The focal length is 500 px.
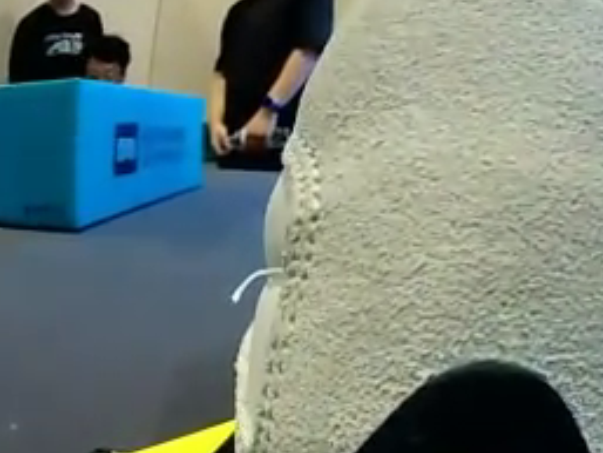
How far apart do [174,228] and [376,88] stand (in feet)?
1.356

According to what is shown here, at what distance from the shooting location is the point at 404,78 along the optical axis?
8.6cm

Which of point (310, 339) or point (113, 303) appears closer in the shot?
point (310, 339)

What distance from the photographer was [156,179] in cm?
62.1

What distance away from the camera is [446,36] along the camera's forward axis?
0.274 ft

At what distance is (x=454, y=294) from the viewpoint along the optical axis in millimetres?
75

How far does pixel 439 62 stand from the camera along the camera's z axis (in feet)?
0.274

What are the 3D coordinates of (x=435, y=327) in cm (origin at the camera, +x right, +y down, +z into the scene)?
(2.1, 1.6, 7.5)

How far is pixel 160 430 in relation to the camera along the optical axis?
6.22 inches

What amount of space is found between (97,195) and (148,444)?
0.378 metres

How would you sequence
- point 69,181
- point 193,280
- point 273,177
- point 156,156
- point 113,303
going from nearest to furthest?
point 113,303, point 193,280, point 69,181, point 156,156, point 273,177

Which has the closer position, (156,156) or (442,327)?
(442,327)

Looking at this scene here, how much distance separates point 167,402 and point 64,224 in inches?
12.95

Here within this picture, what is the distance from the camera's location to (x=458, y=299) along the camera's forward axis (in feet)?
0.245

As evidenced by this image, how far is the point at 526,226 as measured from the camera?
7.4 cm

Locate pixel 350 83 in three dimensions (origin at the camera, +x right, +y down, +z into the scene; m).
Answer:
(0.008, -0.027, 0.090)

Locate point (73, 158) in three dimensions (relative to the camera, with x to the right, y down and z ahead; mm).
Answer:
(-219, -63, 433)

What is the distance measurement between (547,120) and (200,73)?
279.7cm

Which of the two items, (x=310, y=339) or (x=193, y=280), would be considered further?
(x=193, y=280)

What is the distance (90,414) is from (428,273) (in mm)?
146

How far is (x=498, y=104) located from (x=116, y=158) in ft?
1.625

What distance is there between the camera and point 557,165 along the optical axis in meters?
0.075

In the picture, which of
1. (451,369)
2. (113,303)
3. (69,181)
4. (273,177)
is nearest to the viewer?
(451,369)
